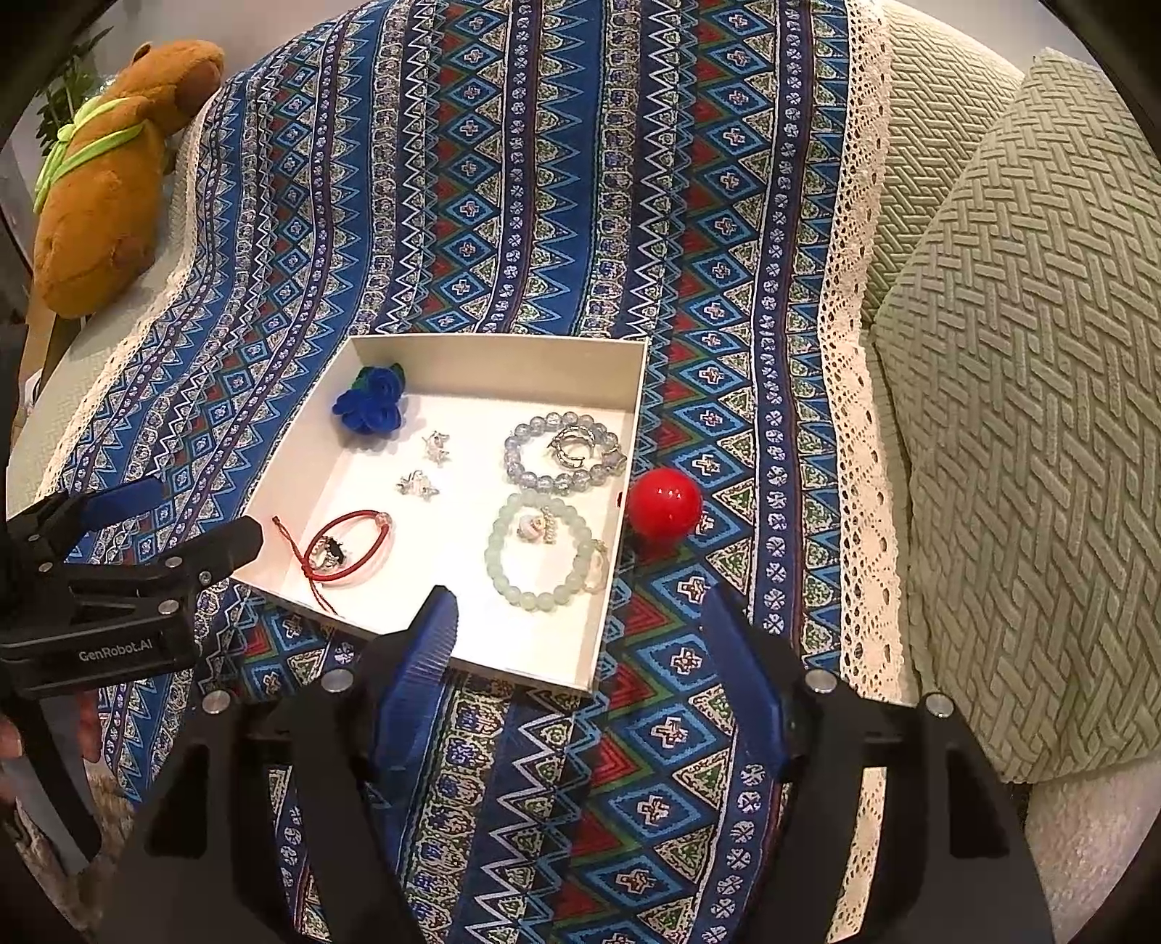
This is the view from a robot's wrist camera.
> For a person standing opposite the camera and facing it, which side of the red ball is the blue fabric flower at (368, 407) on from their point of view, right or left?
right
> If this shot were displayed unmirrored, unlike a selfie preview, is the red ball on the right or left of the blue fabric flower at (368, 407)?
right
